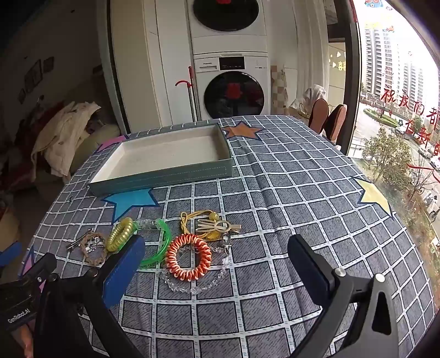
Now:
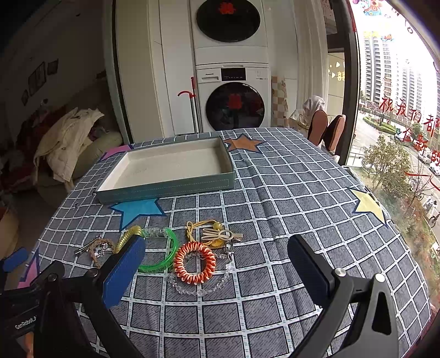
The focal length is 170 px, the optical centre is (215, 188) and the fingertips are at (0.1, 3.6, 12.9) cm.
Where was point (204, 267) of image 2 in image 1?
[199, 262]
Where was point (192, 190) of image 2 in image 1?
[187, 179]
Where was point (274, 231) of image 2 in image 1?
[275, 222]
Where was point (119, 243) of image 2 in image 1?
[110, 236]
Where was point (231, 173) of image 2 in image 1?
[229, 159]
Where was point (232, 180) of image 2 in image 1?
[230, 168]
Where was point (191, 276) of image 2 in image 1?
[185, 272]
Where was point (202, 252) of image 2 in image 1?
[197, 246]
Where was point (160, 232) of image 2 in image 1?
[153, 224]
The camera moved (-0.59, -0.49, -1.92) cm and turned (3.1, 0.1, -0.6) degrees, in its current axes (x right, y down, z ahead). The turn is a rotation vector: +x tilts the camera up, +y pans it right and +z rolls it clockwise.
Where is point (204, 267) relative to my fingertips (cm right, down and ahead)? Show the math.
Same point in image 1: (199, 262)
Lens distortion: small
With the camera's turn undone = (199, 262) rotated by (-3.1, -0.1, 0.6) degrees = (197, 273)
Parallax in x = 197 - 204 = -7 px, too small to triangulate
Depth ≈ 19.6 cm
Right of the camera ≈ -1.4 cm
Down from the camera ≈ 10.0 cm
From the fingertips = (right, down, depth) - fingertips = (-1.4, 10.0, 19.6) - (0.1, 3.6, 12.9) = (-1.5, 6.4, 6.7) cm
Would the fingertips close on that exact spot? no
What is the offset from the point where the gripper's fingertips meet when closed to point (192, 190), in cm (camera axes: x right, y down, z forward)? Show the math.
Same point in image 1: (187, 179)
Lens distortion: small
With the camera's turn undone = (187, 179) rotated by (-3.1, -0.1, 0.6) degrees = (187, 188)
Parallax in x = 187 - 192 = -5 px, too small to triangulate
Depth ≈ 31.5 cm
Right of the camera = (x - centre x) · depth / focal length = (192 - 215) · 31.5 / 170 = -4.3 cm
Down from the camera = (y - centre y) · depth / focal length = (190 - 188) · 31.5 / 170 = 0.4 cm
From the fingertips = (right, down, depth) - fingertips = (-4.3, 0.4, 31.5) - (0.1, 3.6, 12.9) = (-4.4, -3.2, 18.6) cm
Would the fingertips close on that exact spot? no
